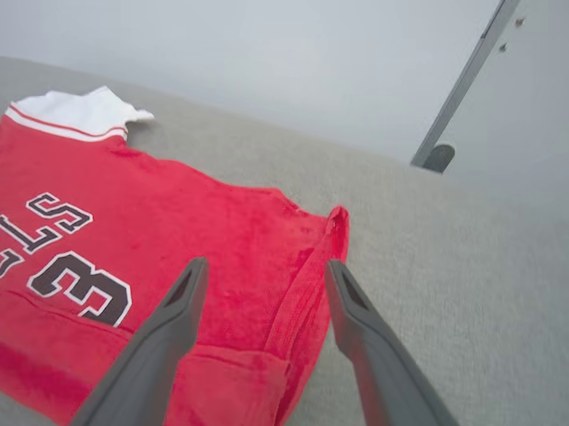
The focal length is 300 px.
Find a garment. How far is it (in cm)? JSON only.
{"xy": [29, 292], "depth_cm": 21.3}
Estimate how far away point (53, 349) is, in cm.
18.4
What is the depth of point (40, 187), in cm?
27.9
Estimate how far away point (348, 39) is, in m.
0.482
